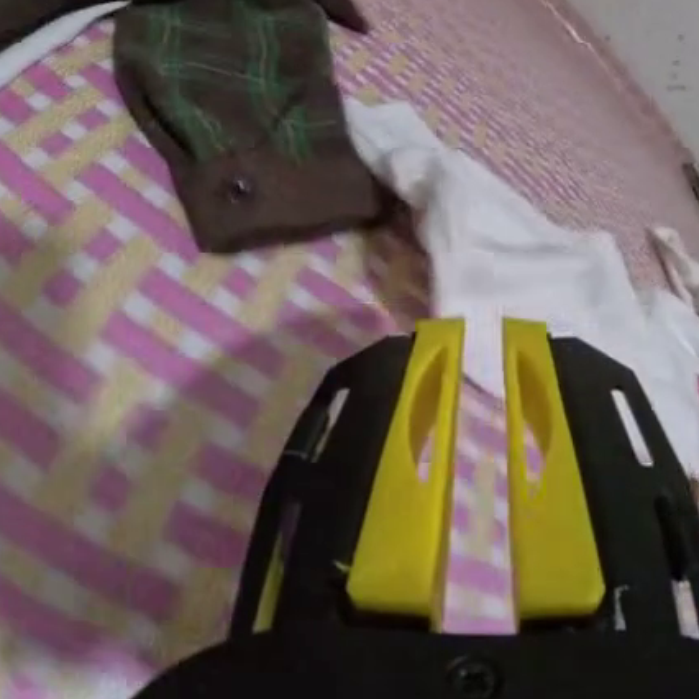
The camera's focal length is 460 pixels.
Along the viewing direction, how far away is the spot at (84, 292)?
It's roughly 6.6 inches from the lens.
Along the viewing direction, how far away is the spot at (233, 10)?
It's roughly 11.1 inches from the lens.
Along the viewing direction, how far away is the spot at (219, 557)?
It's roughly 5.9 inches from the lens.
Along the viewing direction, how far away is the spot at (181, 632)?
It's roughly 5.2 inches from the lens.
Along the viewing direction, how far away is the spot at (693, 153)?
It's roughly 54.6 inches from the lens.
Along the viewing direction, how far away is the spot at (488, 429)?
It's roughly 9.1 inches from the lens.
